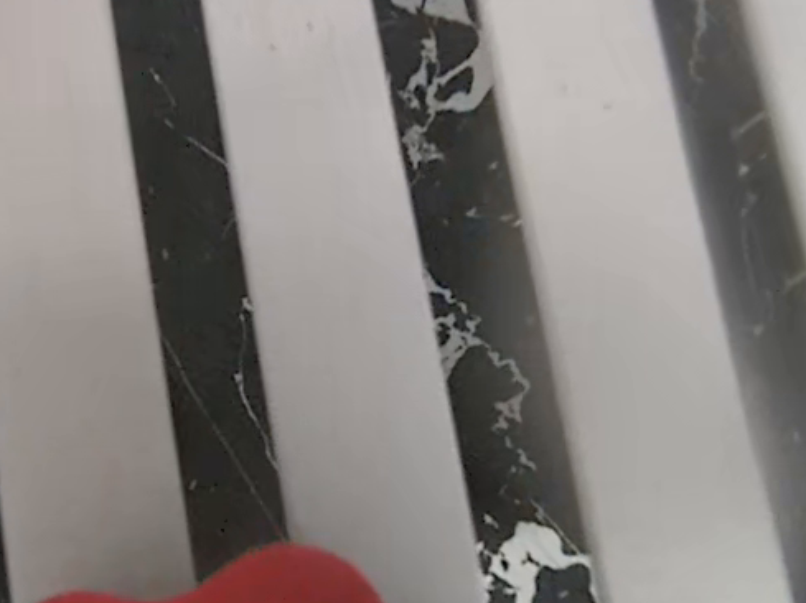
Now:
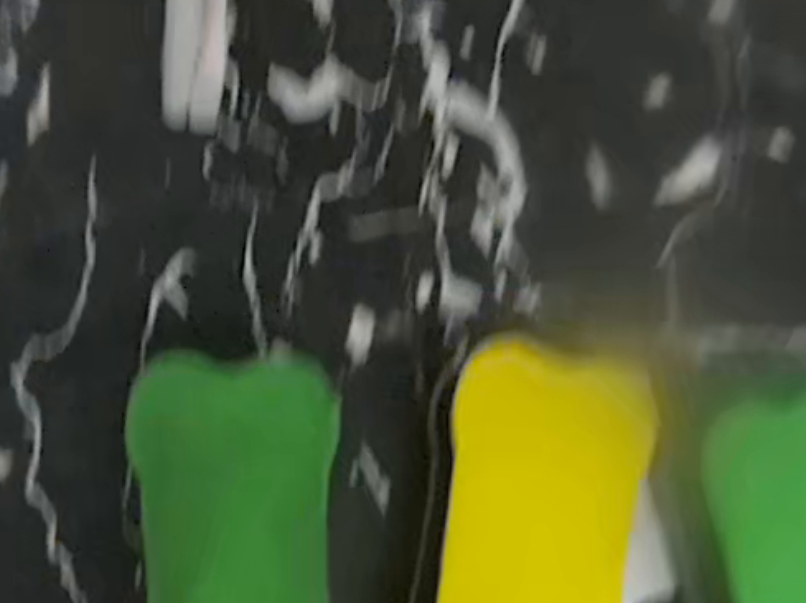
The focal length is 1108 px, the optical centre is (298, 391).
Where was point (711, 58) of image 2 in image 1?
out of view
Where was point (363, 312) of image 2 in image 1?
out of view
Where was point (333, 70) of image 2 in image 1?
out of view
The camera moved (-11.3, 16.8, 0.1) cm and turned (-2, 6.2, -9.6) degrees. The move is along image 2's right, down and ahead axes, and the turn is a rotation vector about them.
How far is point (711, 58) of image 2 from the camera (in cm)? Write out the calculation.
Match in image 1: out of view, so can't triangulate
Depth by eye ≈ 23.6 cm
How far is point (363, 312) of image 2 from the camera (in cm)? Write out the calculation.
Match in image 1: out of view, so can't triangulate
Depth by eye ≈ 22.1 cm
